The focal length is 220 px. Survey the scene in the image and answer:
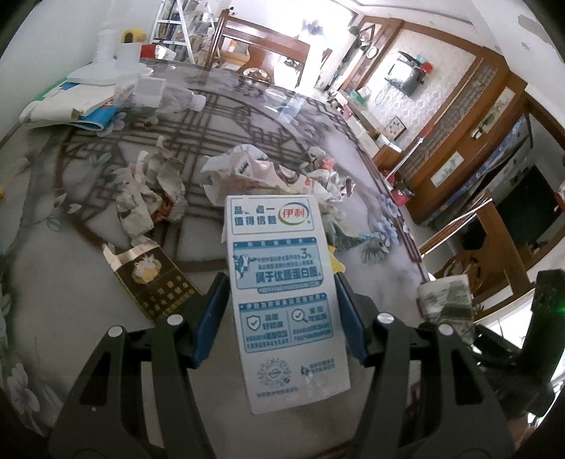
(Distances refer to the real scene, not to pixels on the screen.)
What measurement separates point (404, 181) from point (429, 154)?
473 mm

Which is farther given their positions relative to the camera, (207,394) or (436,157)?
(436,157)

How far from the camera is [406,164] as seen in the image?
7.615 ft

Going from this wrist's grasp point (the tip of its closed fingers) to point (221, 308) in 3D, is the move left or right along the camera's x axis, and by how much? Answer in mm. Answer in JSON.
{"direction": "left", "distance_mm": 28}

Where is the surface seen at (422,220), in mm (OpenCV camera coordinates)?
(1682, -8, 2201)

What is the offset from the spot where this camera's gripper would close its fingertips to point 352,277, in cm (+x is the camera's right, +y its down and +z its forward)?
(9.3, 3.8, 13.4)

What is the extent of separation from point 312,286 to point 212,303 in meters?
0.05

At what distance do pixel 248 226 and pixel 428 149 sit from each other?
8.950 feet

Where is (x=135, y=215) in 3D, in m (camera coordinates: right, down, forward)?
(-0.118, -0.005, 0.148)

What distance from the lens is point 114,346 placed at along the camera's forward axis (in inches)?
2.03

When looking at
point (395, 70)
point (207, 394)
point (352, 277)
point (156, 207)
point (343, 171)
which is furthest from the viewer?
point (395, 70)

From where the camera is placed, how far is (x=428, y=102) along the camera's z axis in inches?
80.65

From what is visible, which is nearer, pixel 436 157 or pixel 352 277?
pixel 352 277

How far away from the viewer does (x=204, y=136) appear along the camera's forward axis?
0.31 meters

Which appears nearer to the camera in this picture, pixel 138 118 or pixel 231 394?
pixel 231 394

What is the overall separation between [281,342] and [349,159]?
18.65 inches

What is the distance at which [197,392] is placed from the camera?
0.12m

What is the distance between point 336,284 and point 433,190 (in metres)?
2.58

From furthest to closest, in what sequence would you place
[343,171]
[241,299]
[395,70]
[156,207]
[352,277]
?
[395,70] > [343,171] > [352,277] > [156,207] > [241,299]

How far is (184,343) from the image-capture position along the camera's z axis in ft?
0.21

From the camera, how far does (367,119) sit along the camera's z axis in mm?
2705

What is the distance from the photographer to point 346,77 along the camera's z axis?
11.980ft

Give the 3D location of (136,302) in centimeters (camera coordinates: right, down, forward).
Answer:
(-10.4, 5.8, 12.3)

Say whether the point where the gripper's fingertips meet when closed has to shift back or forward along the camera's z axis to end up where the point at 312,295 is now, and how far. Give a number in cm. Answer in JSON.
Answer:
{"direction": "back", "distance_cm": 3.3}

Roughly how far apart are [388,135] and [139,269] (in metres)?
3.19

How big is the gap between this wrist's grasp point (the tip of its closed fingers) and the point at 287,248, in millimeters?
35

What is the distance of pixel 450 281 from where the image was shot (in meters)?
0.13
